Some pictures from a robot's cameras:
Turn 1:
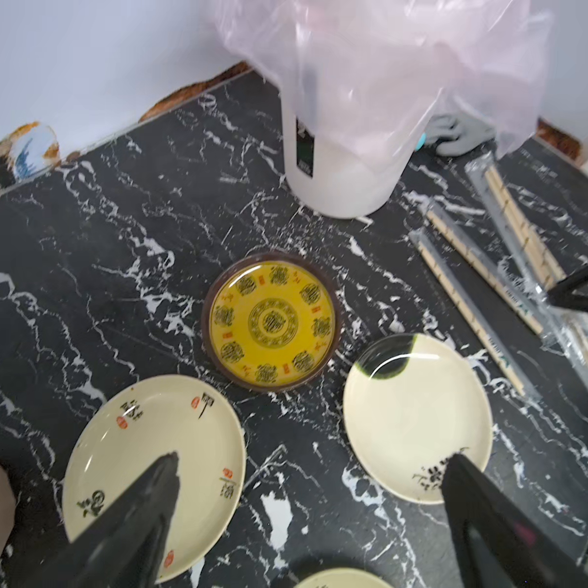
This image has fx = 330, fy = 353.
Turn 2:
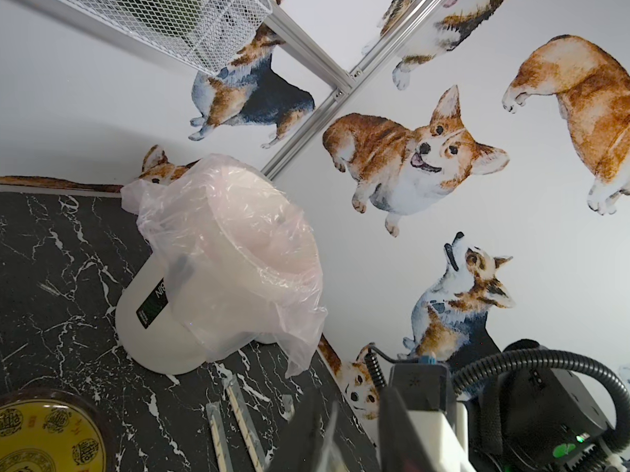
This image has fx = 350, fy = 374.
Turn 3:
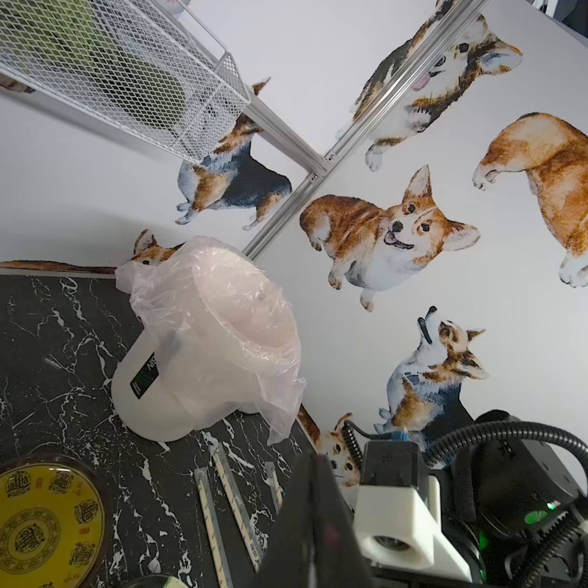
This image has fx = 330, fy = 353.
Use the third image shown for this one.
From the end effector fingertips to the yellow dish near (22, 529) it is 42.5 centimeters.
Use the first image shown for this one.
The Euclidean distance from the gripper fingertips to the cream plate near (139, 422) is 27.4 centimeters.
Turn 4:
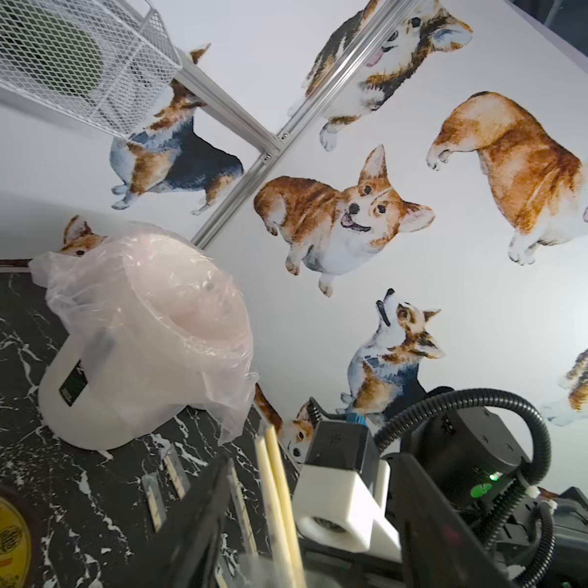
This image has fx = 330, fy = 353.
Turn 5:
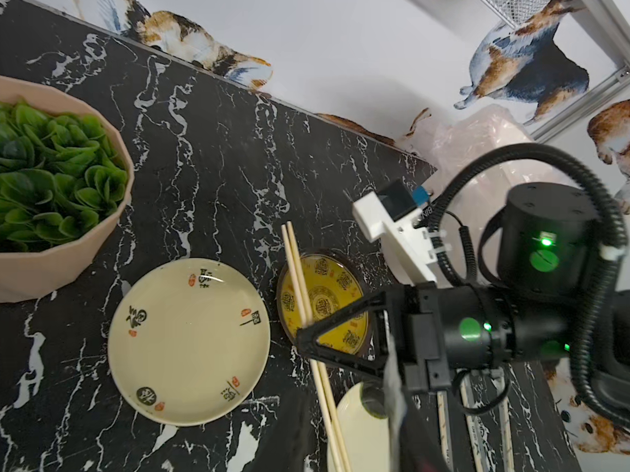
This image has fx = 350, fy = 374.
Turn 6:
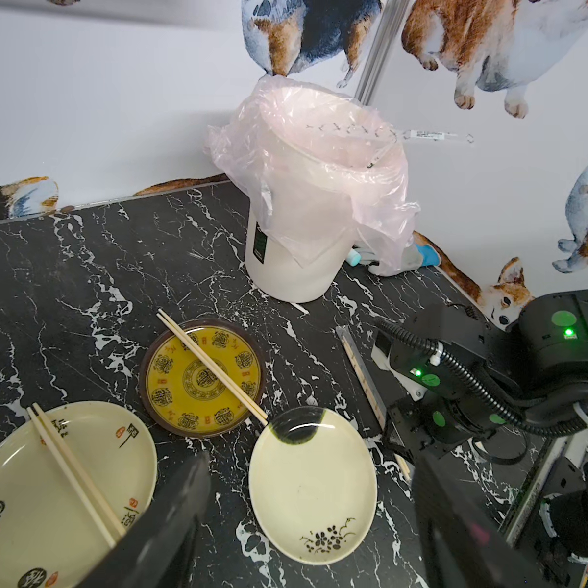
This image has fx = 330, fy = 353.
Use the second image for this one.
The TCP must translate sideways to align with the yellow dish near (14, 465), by 31.7 centimeters to the left.
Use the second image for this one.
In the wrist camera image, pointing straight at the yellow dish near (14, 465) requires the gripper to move down.
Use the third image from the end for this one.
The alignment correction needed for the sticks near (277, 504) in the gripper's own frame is 1.3 centimeters to the left and 2.8 centimeters down.
